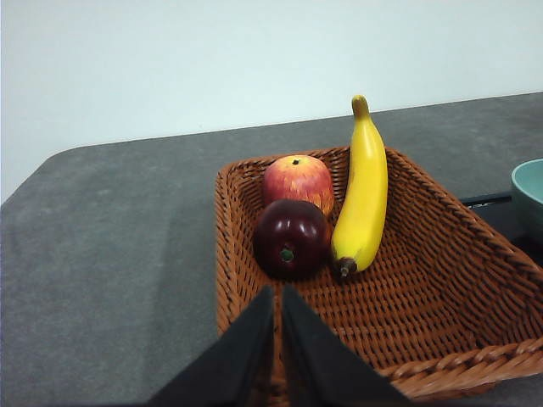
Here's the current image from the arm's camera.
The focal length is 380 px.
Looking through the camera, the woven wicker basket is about 0.276m away.
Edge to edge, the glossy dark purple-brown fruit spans 0.060m.
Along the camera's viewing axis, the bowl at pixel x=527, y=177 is 0.360m out.
